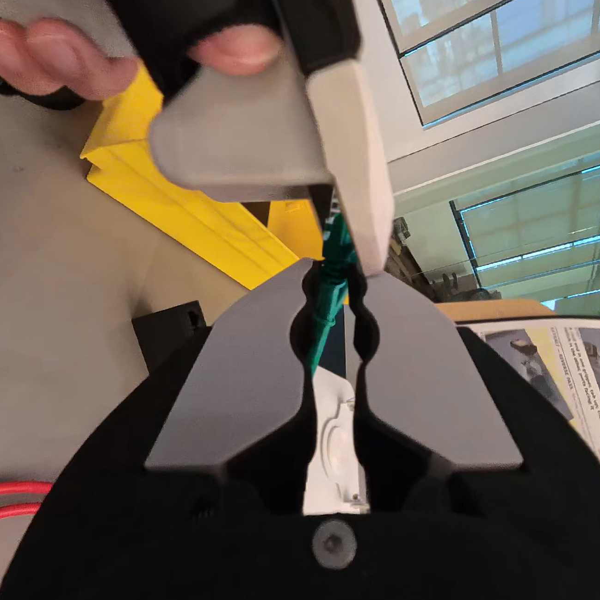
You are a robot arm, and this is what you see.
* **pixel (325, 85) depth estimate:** 3.4 inches
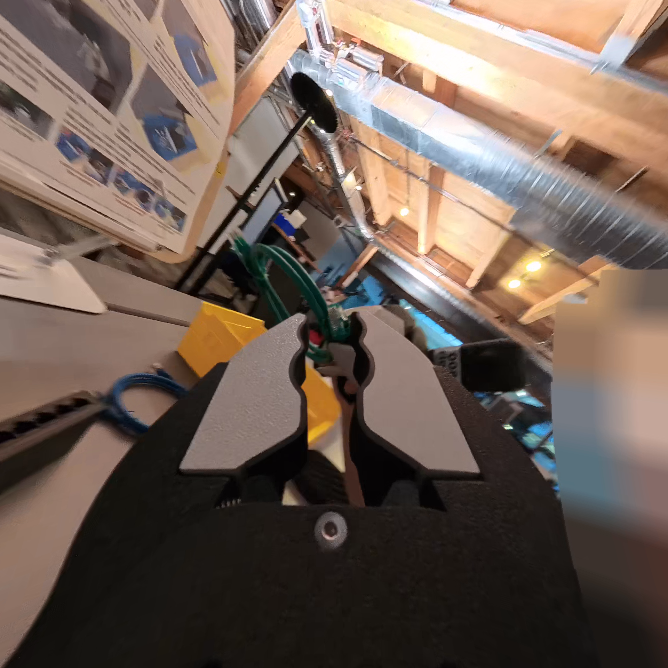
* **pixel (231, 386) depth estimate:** 3.3 inches
